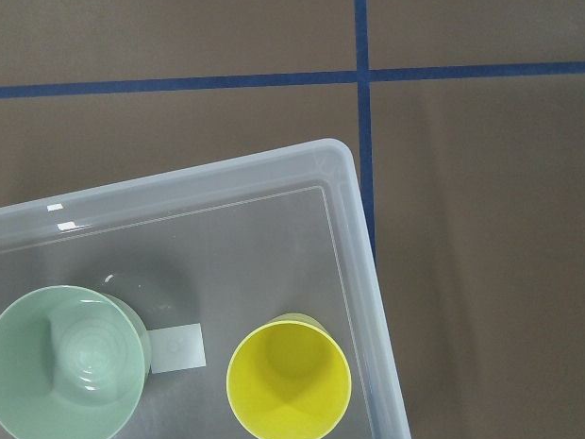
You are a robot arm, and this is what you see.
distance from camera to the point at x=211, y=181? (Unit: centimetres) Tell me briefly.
35.5 cm.
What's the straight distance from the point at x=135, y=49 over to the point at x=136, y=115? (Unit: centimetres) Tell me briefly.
5.5 cm or so.
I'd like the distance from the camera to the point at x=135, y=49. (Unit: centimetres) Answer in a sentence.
It's 36.6 cm away.
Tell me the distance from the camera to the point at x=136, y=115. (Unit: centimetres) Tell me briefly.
Depth: 36.4 cm.
